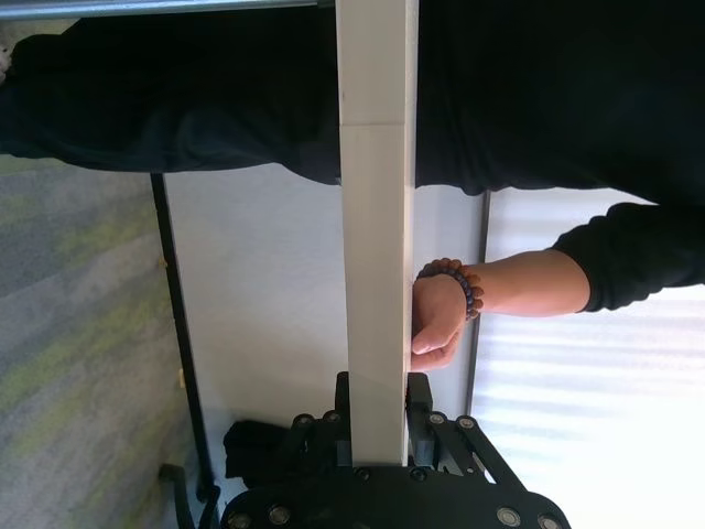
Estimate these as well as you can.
larger camera distance the spot at 436,189 or the spot at 622,157 - The spot at 436,189
the spot at 684,173 camera distance - 512 millimeters
est. distance the spot at 684,173 to the spot at 456,205 - 733 millimeters
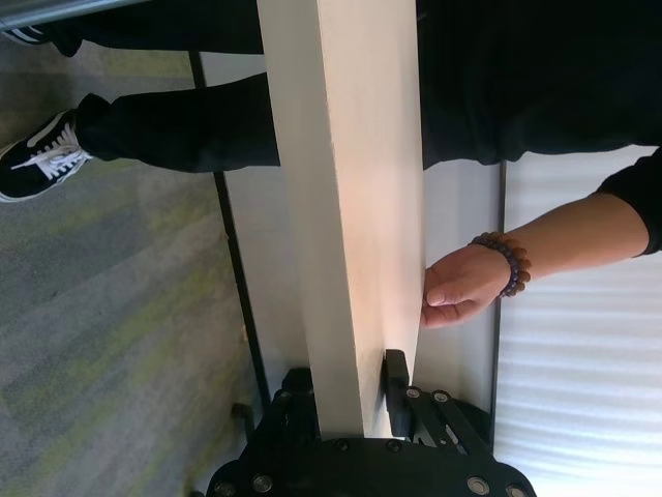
larger camera distance the spot at 475,41 or the spot at 442,172 - The spot at 442,172
the spot at 214,68 camera distance - 1392 millimeters
est. distance the spot at 552,323 to the spot at 325,147 - 1506 millimeters
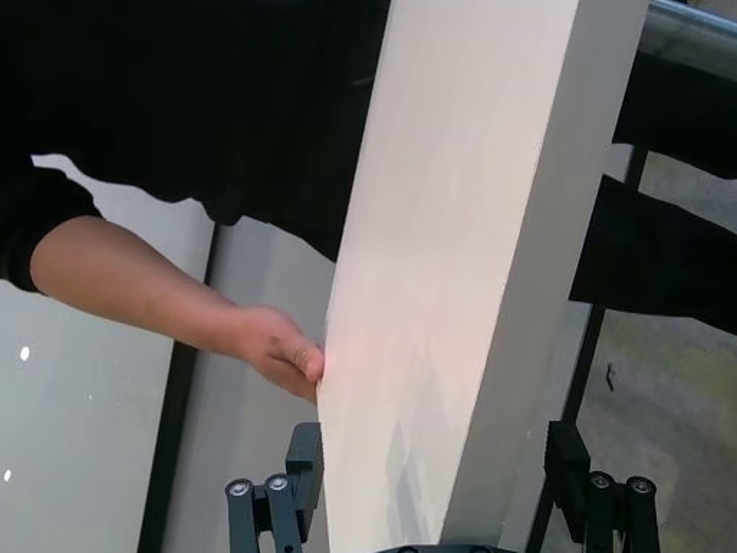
larger camera distance the spot at 109,423 or the spot at 200,71 - The spot at 109,423
the spot at 96,463 camera distance - 1329 millimeters
est. distance the spot at 701,7 to the spot at 200,71 - 1309 millimeters
